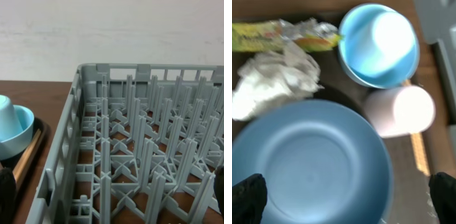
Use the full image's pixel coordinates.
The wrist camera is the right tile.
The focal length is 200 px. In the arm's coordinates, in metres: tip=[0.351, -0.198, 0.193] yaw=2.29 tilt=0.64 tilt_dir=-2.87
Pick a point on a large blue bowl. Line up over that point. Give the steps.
Large blue bowl: pixel (306, 168)
Where the gripper would land: (303, 151)
Offset right in the image ≈ 0.004 m
Offset up in the image ≈ -0.022 m
Image right, in the arm's axes = (cos(yaw), sin(yaw)) = (cos(2.29), sin(2.29)) = (-0.659, 0.752)
Image up, in the arm's axes = (-sin(yaw), cos(yaw)) = (-0.752, -0.659)
Move = offset right × image right + offset up × image up = 0.004 × (-0.659, 0.752) + (-0.022) × (-0.752, -0.659) = (0.014, 0.018) m
Target = tip + move = (0.351, -0.198) + (0.014, 0.018) = (0.365, -0.180) m
Distance to move = √(0.014² + 0.018²) = 0.023 m
Lined up before moving (within 0.02 m)? 0.023 ≥ 0.02, so no
